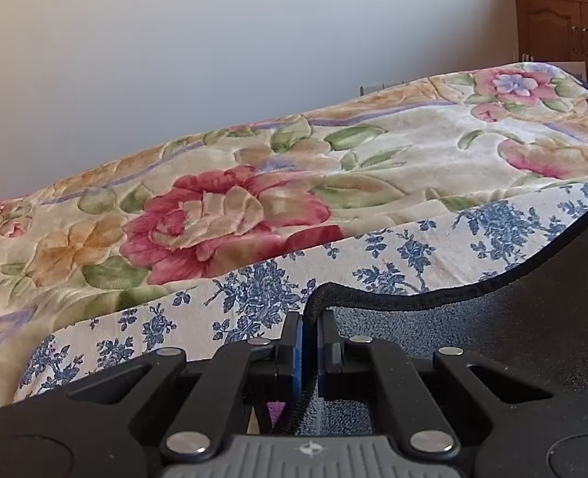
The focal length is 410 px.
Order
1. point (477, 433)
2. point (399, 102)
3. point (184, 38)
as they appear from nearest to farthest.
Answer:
point (477, 433)
point (399, 102)
point (184, 38)

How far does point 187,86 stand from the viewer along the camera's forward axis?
53.11 inches

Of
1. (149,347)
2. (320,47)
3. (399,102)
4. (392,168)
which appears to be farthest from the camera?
(320,47)

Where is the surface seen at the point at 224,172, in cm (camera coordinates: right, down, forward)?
(-10.3, -9.8, 60.3)

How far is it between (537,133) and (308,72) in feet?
3.309

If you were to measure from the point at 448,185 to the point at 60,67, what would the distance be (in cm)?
137.2

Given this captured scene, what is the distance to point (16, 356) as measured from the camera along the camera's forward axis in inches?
13.03

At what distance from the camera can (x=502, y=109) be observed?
2.133ft

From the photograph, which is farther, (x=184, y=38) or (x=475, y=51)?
(x=475, y=51)

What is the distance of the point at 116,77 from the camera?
4.183 feet

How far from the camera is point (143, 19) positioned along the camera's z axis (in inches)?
47.09

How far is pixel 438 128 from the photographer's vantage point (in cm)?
60.6

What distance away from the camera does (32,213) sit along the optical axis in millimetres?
616

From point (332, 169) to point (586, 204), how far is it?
33.9cm

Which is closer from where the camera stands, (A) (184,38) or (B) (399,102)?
(B) (399,102)

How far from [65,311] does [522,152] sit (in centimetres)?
59.3

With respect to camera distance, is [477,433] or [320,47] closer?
[477,433]

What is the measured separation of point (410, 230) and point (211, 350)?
0.657 feet

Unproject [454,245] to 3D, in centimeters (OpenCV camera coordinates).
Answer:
(13.8, 0.7, 33.9)

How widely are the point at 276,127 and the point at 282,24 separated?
0.818 meters

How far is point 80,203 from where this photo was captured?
61.8 centimetres

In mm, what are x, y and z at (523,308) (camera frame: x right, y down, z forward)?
(121, 38, 192)

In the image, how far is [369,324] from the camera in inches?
6.93
